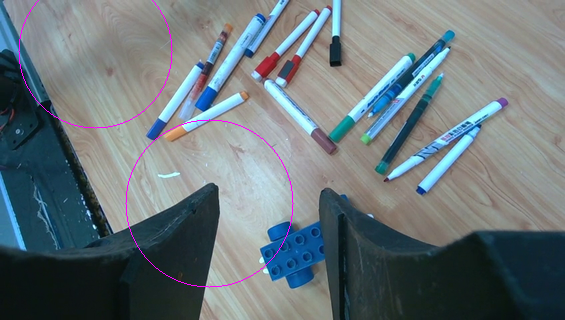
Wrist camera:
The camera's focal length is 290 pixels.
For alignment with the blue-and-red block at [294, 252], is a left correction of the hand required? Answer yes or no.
No

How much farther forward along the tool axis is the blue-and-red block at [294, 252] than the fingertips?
17mm

